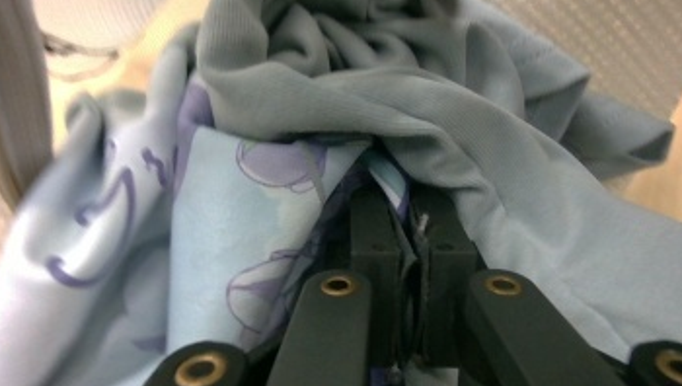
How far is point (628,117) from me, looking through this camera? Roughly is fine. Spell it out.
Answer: sixteen centimetres
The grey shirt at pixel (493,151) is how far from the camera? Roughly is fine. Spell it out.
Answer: ten centimetres
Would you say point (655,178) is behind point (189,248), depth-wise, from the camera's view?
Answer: yep
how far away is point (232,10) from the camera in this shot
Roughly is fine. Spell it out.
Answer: nine centimetres
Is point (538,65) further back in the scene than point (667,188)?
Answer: nope
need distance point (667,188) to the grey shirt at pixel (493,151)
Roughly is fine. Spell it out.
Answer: thirteen centimetres
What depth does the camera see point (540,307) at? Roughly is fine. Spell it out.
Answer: six centimetres
